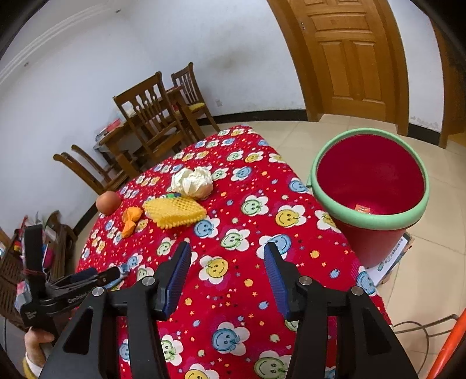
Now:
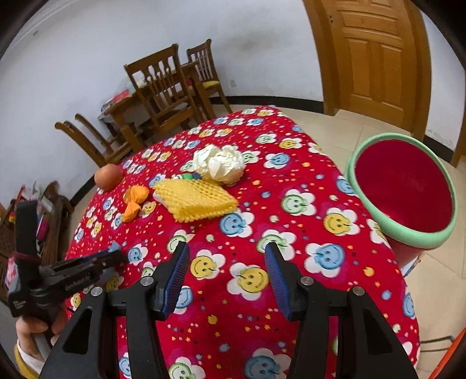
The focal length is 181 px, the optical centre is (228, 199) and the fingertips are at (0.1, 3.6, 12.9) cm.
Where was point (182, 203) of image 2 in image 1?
[162, 214]
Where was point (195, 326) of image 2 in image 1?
[176, 308]
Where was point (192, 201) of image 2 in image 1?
[170, 213]
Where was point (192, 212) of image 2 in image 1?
[170, 220]
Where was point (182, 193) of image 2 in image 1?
[163, 208]
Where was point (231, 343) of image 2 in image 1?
[202, 319]
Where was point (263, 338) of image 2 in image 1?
[225, 314]
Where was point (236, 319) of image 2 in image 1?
[205, 300]
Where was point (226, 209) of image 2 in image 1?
[197, 217]
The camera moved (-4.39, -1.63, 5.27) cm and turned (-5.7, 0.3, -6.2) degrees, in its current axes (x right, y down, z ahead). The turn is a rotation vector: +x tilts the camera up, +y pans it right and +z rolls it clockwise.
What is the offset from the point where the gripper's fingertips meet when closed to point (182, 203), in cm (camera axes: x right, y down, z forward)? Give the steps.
Match in image 1: (162, 214)
Lens distortion: too large to triangulate
Depth ≈ 18.0 cm
Right of the camera ≈ -4.7 cm
Down from the camera ≈ 0.3 cm
Offset = (right, down, depth) − fingertips = (-4.7, 0.3, 18.0) − (0.1, 3.6, 12.9) = (-4.8, -3.3, 5.1) cm
Between the fingers? no
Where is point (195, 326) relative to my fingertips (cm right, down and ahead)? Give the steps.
Match in image 1: (176, 308)
Lens distortion: too large to triangulate
Depth ≈ 13.5 cm
Right of the camera ≈ -3.1 cm
Down from the camera ≈ 11.8 cm
Offset = (right, down, depth) − fingertips = (-3.1, 11.8, 13.5) − (0.1, 3.6, 12.9) = (-3.2, 8.2, 0.6) cm
Between the fingers? no
